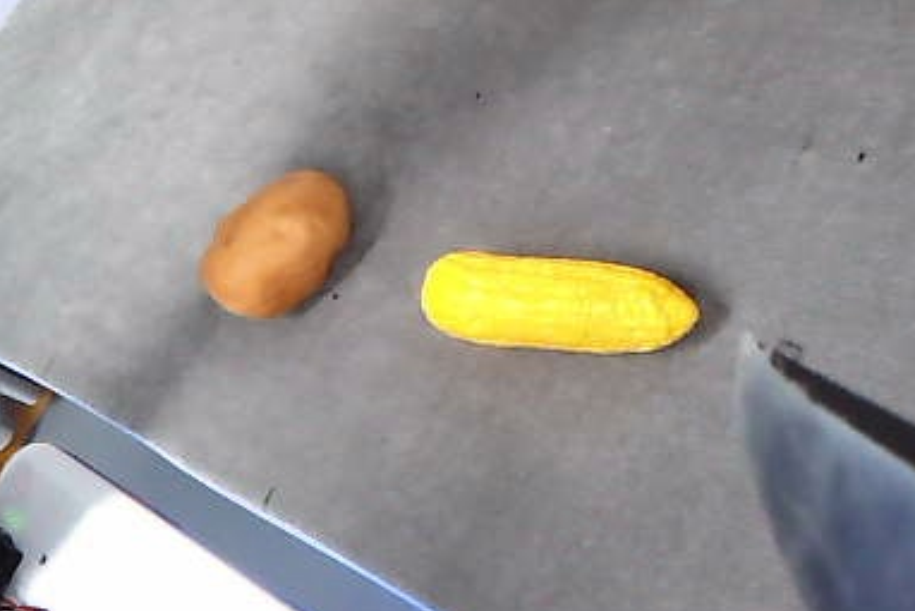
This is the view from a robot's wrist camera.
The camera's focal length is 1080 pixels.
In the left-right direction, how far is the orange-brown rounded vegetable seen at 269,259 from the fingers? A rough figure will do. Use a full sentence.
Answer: To line the gripper up with the orange-brown rounded vegetable seen at 269,259, it needs to move 2 inches left.
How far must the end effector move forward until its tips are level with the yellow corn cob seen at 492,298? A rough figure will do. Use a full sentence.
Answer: The along-axis distance from the fingertips to the yellow corn cob seen at 492,298 works out to 13 inches.
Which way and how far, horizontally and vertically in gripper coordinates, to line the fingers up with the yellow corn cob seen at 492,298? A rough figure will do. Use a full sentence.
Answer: To line the gripper up with the yellow corn cob seen at 492,298 in its own frame, it should move 2 inches right and 6 inches down.
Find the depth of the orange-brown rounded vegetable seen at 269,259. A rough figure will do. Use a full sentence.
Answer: The depth of the orange-brown rounded vegetable seen at 269,259 is 23 inches.
